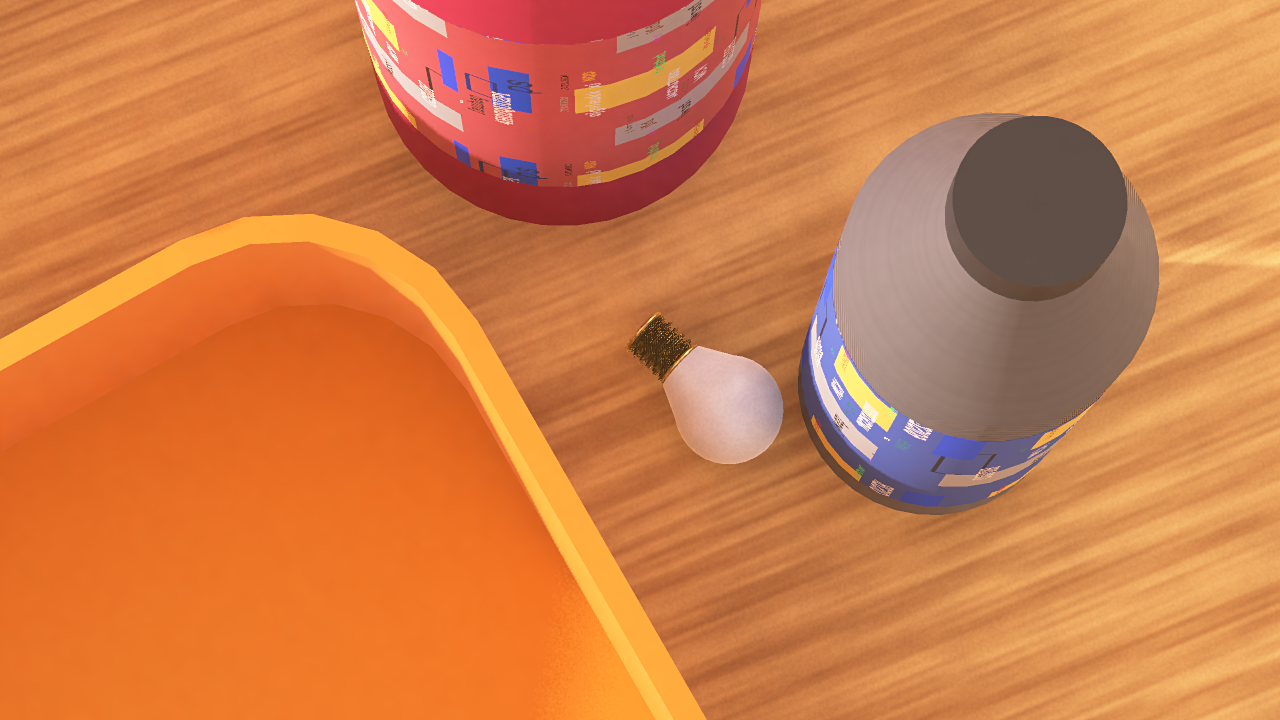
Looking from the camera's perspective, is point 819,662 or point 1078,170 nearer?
point 1078,170

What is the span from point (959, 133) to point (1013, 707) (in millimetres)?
175

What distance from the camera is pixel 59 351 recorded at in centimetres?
67.9

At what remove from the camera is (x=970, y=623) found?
733 mm

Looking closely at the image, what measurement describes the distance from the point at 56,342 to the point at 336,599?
0.097 meters

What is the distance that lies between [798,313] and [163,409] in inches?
5.74

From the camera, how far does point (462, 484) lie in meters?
0.734

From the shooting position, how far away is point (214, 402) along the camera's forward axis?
2.416ft

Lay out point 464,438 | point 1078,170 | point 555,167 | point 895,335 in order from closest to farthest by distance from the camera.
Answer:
point 1078,170, point 895,335, point 555,167, point 464,438

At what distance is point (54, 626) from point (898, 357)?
226 millimetres

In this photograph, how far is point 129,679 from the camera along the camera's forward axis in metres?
0.725

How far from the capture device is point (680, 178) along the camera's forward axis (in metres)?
0.742

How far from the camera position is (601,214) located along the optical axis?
2.429 feet

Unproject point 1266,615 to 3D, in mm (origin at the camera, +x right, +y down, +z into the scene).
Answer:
(141, 58, 734)

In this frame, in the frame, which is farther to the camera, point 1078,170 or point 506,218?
point 506,218

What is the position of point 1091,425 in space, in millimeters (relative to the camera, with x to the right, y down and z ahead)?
(103, 15, 741)

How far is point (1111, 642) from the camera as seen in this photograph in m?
0.732
